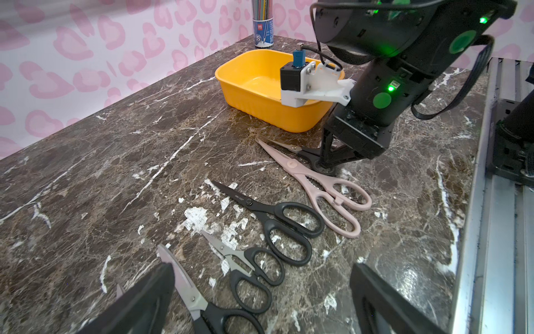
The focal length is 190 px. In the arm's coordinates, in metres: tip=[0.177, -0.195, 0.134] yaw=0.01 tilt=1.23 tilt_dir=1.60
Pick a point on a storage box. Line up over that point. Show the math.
Storage box: pixel (251, 95)
Going straight down, the gripper lands at: (267, 311)
Offset right in the picture ~ -0.022 m
Offset up in the picture ~ 0.292 m
Picture right, in the arm's axes = (cos(yaw), sin(yaw)) = (cos(0.01), sin(0.01)) = (1.000, 0.010)
Picture up, in the arm's axes = (-sin(yaw), cos(yaw)) = (-0.010, 1.000)
Move = offset right * picture right + offset up * picture up = -0.022 * (1.000, 0.010) + 0.292 * (-0.010, 1.000) = (-0.025, 0.292) m
Target = tip + move = (0.177, -0.195) + (-0.025, 0.292) = (0.152, 0.097) m
Distance to move = sqrt((-0.025)**2 + 0.292**2) = 0.293 m
Already lined up (within 0.02 m)? 0.293 >= 0.02, so no
